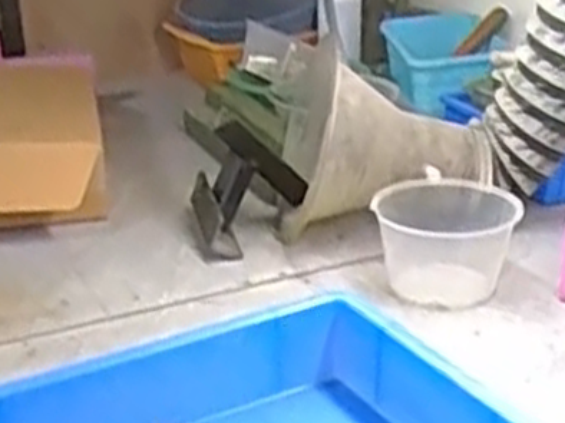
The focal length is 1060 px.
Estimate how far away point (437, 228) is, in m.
1.032
